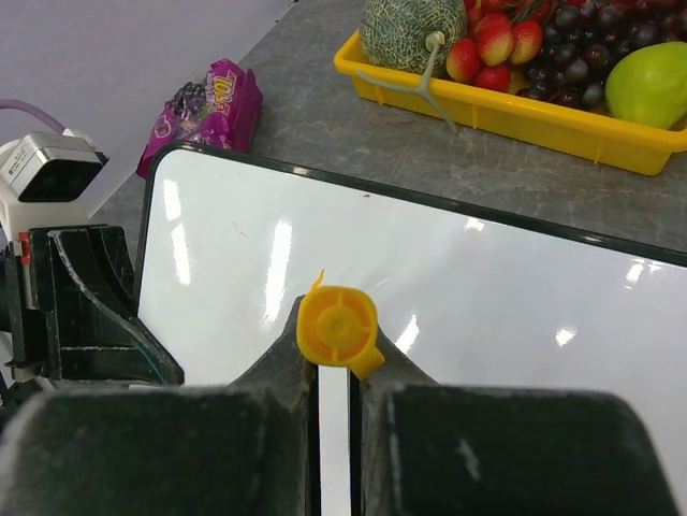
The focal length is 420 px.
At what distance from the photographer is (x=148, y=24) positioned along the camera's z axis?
61.9 centimetres

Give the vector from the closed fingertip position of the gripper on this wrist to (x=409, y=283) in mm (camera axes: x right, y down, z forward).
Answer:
(36, -6, 60)

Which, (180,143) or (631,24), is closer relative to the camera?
(180,143)

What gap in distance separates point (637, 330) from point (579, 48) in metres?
0.355

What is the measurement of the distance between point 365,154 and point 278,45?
0.305 metres

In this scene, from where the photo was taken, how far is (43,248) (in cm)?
25.6

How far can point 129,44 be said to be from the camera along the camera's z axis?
2.002 ft

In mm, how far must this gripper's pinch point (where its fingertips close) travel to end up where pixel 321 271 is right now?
78

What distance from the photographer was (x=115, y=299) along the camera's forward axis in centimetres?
27.2

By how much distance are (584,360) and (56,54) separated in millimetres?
684

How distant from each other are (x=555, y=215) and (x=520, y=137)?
96mm

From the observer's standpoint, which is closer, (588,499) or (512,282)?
(588,499)

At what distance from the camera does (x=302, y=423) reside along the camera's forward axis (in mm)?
73

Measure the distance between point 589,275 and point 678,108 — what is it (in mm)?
289

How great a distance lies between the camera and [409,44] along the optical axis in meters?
0.440

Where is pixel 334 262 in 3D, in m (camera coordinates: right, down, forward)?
(-0.004, 0.002, 0.222)

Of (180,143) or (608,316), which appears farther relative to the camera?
(180,143)

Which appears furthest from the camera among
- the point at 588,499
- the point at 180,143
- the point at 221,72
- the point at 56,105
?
the point at 56,105

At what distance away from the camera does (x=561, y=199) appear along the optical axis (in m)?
0.393

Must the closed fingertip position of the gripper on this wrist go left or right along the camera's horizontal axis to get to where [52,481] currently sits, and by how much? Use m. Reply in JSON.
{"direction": "left", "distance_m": 0.018}

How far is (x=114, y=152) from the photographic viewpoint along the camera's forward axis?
653 mm

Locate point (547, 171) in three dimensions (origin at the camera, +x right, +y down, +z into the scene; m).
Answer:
(0.204, -0.086, 0.412)

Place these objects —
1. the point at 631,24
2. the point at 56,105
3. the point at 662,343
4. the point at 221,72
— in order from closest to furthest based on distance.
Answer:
the point at 662,343 < the point at 631,24 < the point at 221,72 < the point at 56,105

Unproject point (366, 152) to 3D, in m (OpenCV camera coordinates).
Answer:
(0.030, -0.126, 0.497)

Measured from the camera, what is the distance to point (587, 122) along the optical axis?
35.5cm

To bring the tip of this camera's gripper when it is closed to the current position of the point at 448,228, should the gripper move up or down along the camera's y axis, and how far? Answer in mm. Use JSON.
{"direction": "up", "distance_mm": 32}

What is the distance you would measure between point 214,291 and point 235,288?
0.62 inches
